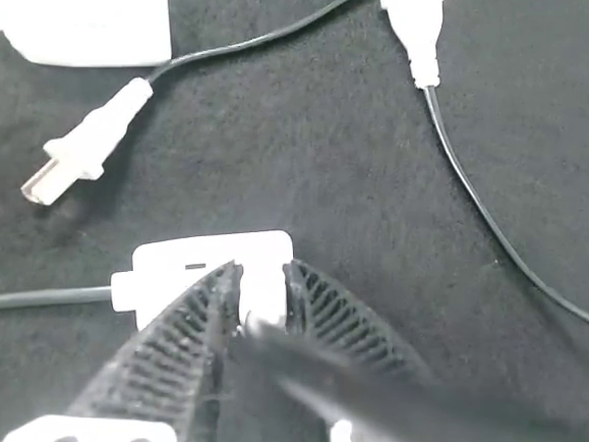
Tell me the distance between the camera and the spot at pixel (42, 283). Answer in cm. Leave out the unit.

14.9

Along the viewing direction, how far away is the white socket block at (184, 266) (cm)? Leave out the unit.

14.4

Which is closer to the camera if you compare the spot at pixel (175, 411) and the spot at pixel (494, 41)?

spot at pixel (175, 411)

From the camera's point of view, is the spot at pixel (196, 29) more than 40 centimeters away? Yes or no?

no

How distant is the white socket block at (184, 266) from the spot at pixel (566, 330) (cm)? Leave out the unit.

14.8

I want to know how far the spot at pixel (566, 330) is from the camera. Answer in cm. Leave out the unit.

18.1

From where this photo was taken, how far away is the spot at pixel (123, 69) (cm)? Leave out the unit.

16.6

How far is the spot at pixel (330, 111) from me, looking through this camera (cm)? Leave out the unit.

17.8

